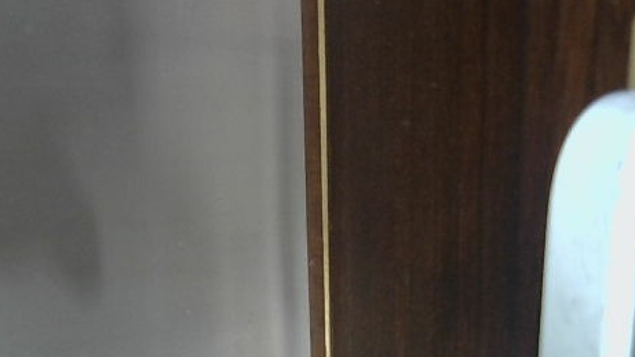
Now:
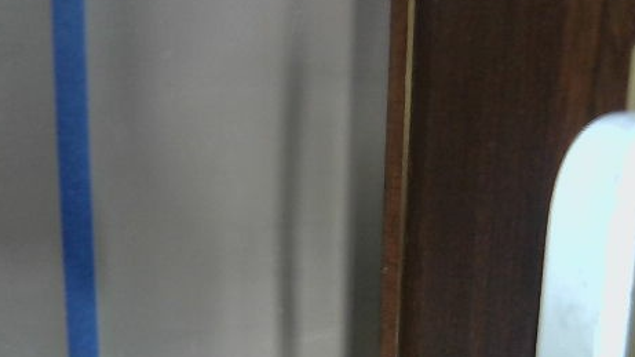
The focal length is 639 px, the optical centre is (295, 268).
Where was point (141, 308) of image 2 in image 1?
[18, 320]
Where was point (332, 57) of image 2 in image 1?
[234, 27]
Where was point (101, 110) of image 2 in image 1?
out of view
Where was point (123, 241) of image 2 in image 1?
out of view
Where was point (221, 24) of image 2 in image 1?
out of view
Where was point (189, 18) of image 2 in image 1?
out of view
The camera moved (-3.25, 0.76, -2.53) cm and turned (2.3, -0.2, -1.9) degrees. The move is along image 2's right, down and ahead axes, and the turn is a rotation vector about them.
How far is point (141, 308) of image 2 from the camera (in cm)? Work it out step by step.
In image 1: (18, 320)
Lens distortion: small
Corrected for the turn = (18, 320) rotated by (-2.3, 0.2, 1.9) degrees = (18, 337)
Parallax in x = 18 − 141 = -123 px
Pixels from centre = 18 − 295 = -277 px
Depth = (focal length × move right − pixels from centre × move ahead) ÷ parallax = (639 × (-3.25) − (-277) × (-2.53)) ÷ (-123) = (-2076.75 − 700.81) ÷ (-123) = -2777.56 ÷ (-123) = 22.6 cm
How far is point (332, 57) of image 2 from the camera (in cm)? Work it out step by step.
In image 1: (234, 27)
Lens distortion: small
Corrected for the turn = (234, 27) rotated by (-2.3, 0.2, 1.9) degrees = (245, 54)
Parallax in x = 245 − 332 = -87 px
Pixels from centre = 245 − 295 = -50 px
Depth = (focal length × move right − pixels from centre × move ahead) ÷ parallax = (639 × (-3.25) − (-50) × (-2.53)) ÷ (-87) = (-2076.75 − 126.5) ÷ (-87) = -2203.25 ÷ (-87) = 25.3 cm
